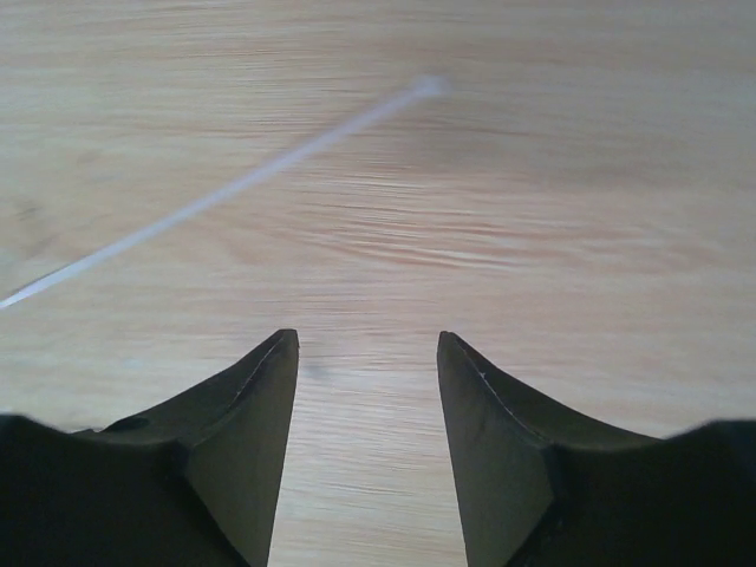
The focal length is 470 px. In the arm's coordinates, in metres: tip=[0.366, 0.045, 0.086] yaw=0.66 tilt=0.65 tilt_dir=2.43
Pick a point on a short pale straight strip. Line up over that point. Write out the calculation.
Short pale straight strip: at (427, 88)
Where the gripper would land: (393, 287)
Gap right in the picture ≈ 0.015 m
Gap up in the picture ≈ 0.087 m
Picture right, in the arm's axes = (cos(yaw), sin(yaw)) = (cos(0.66), sin(0.66)) = (0.790, 0.613)
Picture up, in the arm's axes = (-sin(yaw), cos(yaw)) = (-0.613, 0.790)
Move = gap right × picture right + gap up × picture up = 0.015 × (0.790, 0.613) + 0.087 × (-0.613, 0.790) = (-0.041, 0.078) m
New position = tip + move = (0.366, 0.045) + (-0.041, 0.078) = (0.325, 0.123) m
Distance to move = √((-0.041)² + 0.078²) = 0.088 m
Lined up before the move (within 0.02 m)? 0.088 ≥ 0.02, so no
